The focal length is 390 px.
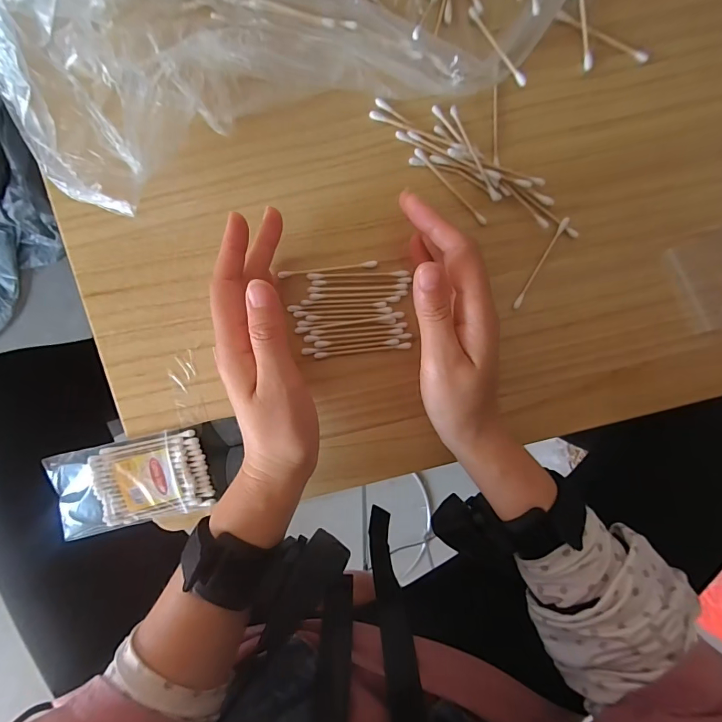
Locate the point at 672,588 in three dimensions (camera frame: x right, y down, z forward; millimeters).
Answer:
(201, 147, 254)

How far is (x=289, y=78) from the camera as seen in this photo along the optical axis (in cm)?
26.4

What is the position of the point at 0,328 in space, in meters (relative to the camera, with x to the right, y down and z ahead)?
(-0.722, -0.066, 0.789)

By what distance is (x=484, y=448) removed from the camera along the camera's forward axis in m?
0.24

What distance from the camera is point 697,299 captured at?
293 millimetres

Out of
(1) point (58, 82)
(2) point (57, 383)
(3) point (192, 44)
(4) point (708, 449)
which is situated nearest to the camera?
(1) point (58, 82)

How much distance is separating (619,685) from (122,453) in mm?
368

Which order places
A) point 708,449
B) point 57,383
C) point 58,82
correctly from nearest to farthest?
point 58,82 < point 708,449 < point 57,383

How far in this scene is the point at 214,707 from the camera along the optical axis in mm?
224

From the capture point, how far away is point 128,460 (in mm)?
291

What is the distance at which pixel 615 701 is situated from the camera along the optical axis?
0.25 metres

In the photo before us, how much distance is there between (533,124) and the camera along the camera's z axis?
28.0 cm

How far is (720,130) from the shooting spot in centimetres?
28.4

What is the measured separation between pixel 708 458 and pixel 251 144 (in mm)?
441

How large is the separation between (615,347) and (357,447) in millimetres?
211

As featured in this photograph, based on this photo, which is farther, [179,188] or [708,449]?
[708,449]

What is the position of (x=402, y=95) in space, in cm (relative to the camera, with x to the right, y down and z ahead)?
(2.8, -18.0, 26.8)

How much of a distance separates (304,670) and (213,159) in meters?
0.39

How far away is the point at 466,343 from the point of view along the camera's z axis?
217 millimetres

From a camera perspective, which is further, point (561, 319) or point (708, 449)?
point (708, 449)

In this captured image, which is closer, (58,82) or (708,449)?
(58,82)

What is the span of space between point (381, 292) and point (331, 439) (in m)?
0.12

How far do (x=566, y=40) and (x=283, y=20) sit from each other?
0.19 meters
